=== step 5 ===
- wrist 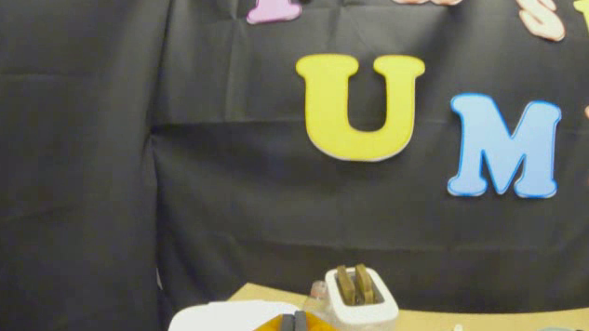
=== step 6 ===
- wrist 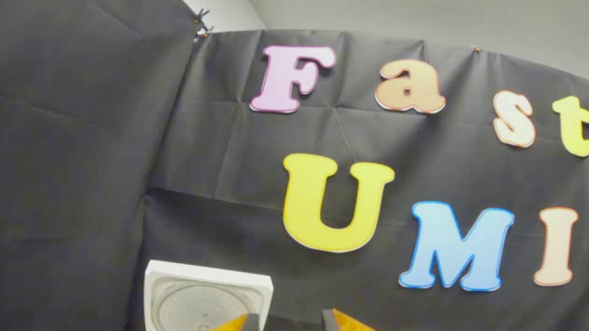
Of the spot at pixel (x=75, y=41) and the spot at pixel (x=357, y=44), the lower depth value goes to the spot at pixel (x=75, y=41).
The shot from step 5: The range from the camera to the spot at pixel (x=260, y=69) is 88 centimetres.
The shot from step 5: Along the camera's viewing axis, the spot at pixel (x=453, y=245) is 75 centimetres out.
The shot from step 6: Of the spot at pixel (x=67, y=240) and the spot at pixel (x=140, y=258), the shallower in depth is the spot at pixel (x=67, y=240).
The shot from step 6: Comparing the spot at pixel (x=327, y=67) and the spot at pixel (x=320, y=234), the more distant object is the spot at pixel (x=327, y=67).
